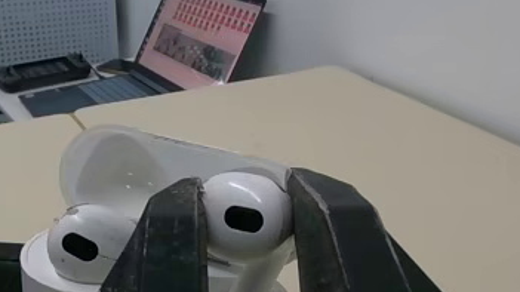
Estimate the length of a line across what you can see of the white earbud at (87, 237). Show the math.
Physical size ≈ 1.5 cm
Edges: (63, 276), (106, 208)
Apparent size = √((106 − 63)² + (276 − 208)²) = 80 px
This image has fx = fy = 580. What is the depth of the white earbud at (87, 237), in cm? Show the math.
Depth = focal length × physical size / apparent size = 580 × 1.5 / 80 = 10.9 cm
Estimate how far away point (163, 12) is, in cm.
118.3
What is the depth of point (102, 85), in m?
1.08
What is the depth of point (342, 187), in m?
0.09
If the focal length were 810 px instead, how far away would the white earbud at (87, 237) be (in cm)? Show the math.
Depth = focal length × physical size / apparent size = 810 × 1.5 / 80 = 15.2 cm
